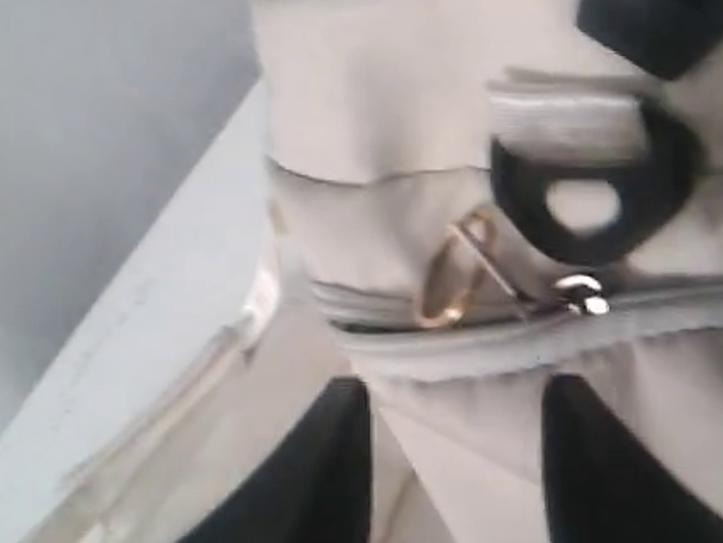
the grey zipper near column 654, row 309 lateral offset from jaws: 1.5 in to the right
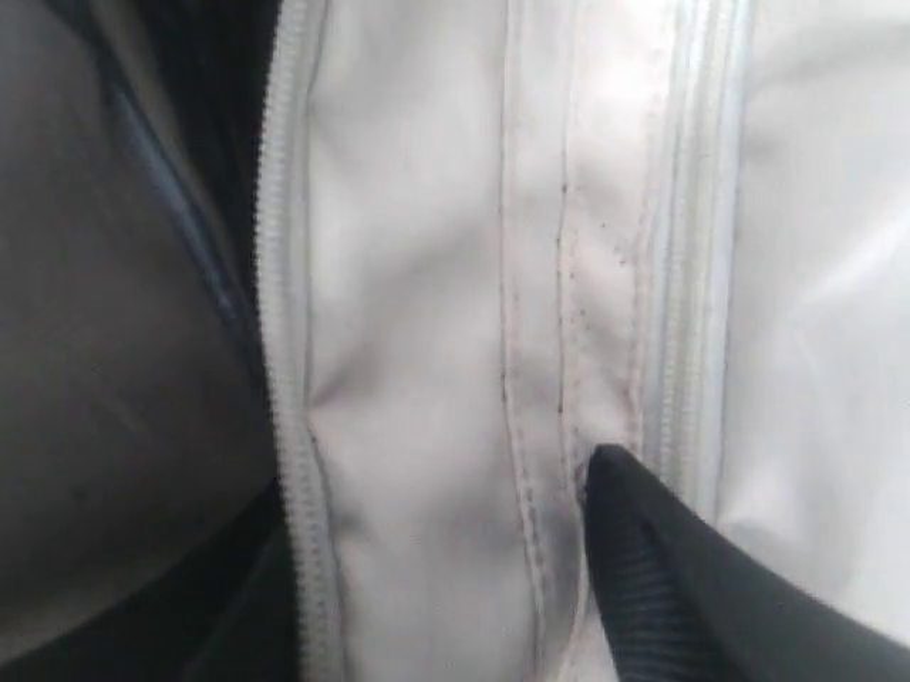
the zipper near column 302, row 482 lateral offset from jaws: 0.9 in to the left
